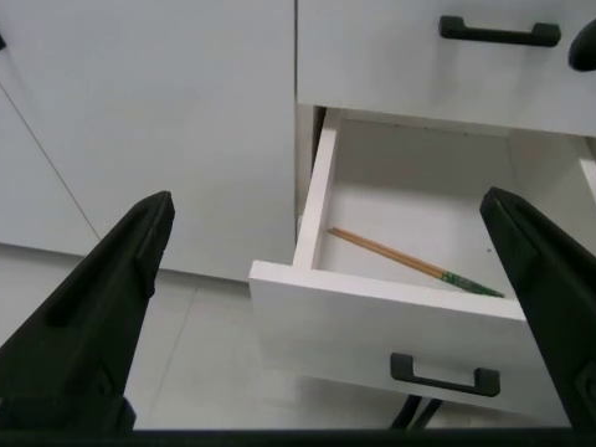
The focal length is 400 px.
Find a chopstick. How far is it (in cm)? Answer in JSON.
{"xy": [386, 252], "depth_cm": 53.8}
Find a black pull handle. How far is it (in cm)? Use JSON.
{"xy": [544, 36], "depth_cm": 35.1}
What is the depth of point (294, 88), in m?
0.449
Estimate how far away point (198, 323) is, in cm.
83.2
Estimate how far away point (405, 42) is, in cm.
39.0
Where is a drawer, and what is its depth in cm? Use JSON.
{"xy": [348, 308], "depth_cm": 33.6}
